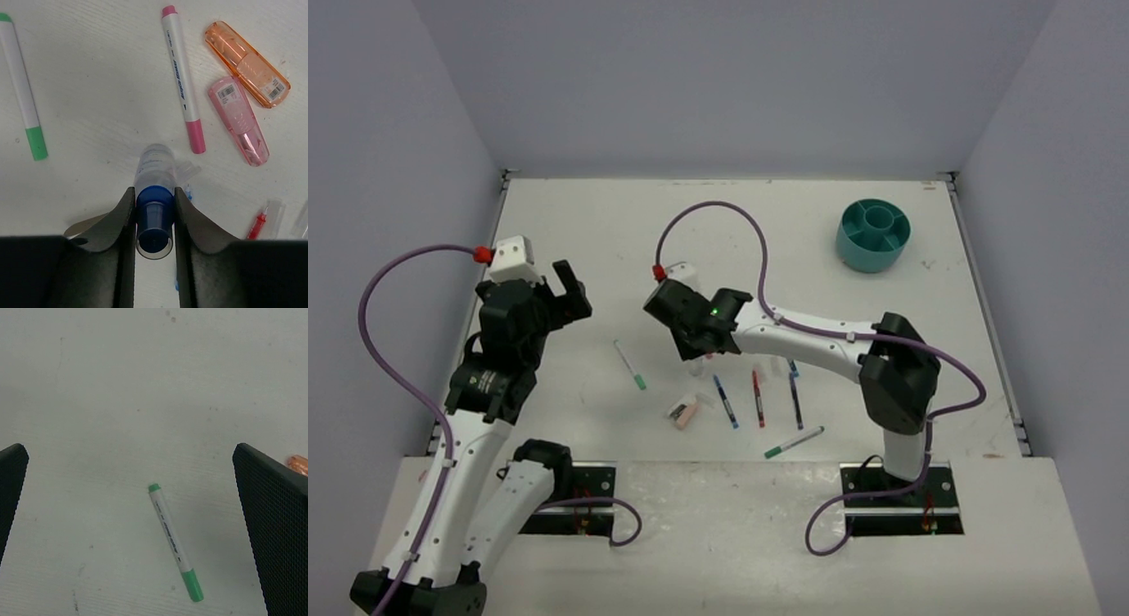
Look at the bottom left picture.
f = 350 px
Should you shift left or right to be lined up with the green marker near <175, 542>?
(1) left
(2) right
2

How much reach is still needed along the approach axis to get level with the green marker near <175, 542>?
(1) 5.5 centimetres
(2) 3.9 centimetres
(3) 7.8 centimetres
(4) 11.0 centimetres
1

